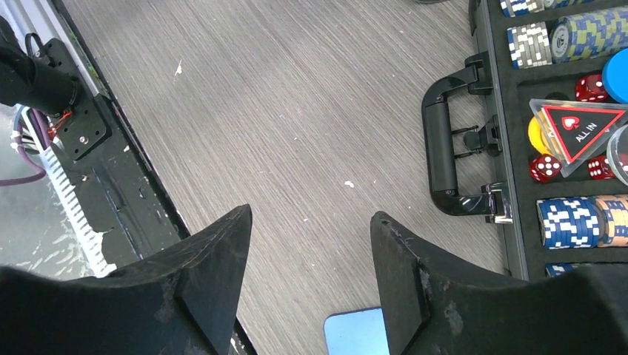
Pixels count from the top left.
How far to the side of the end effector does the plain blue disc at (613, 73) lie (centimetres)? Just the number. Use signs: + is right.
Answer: 24.0
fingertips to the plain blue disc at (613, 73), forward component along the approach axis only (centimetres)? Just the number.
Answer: 14.4
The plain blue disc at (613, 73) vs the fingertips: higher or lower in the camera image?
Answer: higher
